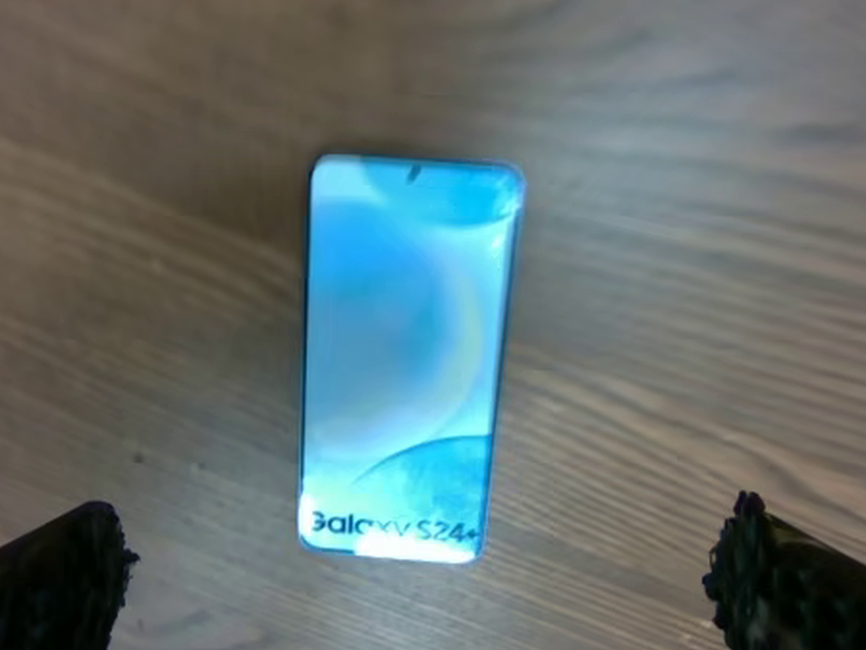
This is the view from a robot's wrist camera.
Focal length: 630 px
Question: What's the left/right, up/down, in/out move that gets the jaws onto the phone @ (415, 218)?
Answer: left: 0.5 centimeters, up: 0.5 centimeters and forward: 14.5 centimeters

